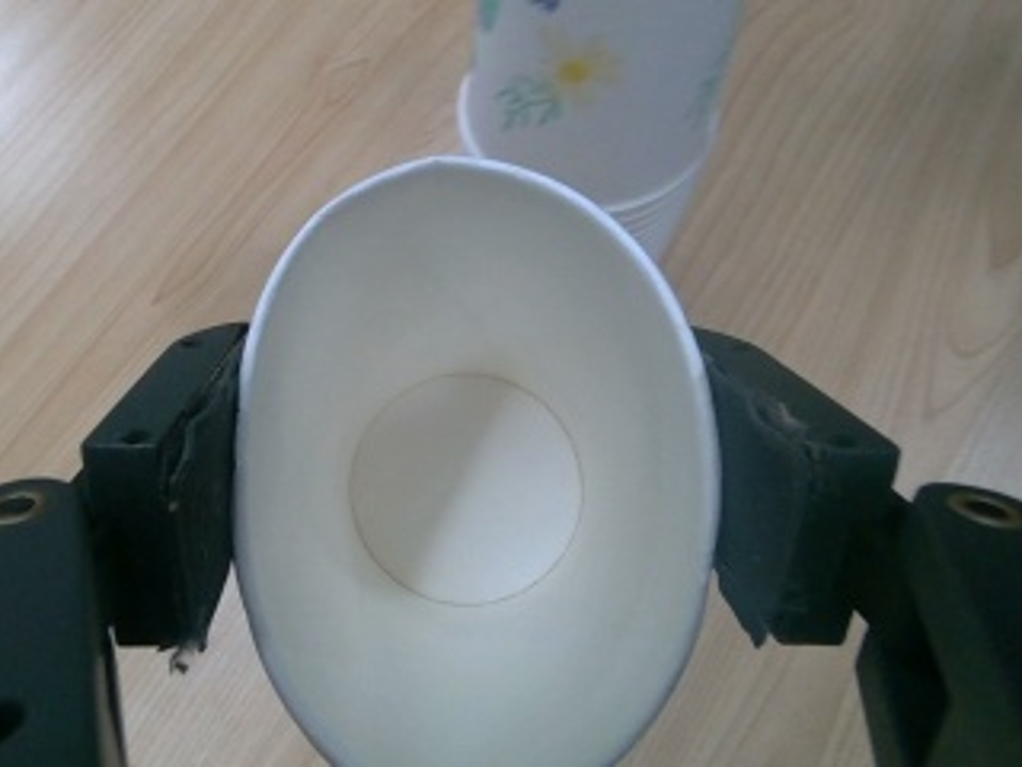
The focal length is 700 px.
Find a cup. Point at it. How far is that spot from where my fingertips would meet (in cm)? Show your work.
Where the fingertips would meet: pixel (476, 396), depth: about 11.2 cm
Cup: pixel (474, 480), depth: about 12.7 cm
Ahead = object depth - fingertip depth = 12.7 - 11.2 = 1.5 cm
Right of the fingertips: about 0.1 cm
Down from the fingertips: about 1.6 cm
Straight-line distance = sqrt(ahead^2 + right^2 + down^2) = sqrt(1.5^2 + 0.1^2 + 1.6^2) = 2.2 cm
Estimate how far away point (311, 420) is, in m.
0.11
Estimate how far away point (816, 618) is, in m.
0.08
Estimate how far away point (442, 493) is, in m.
0.13
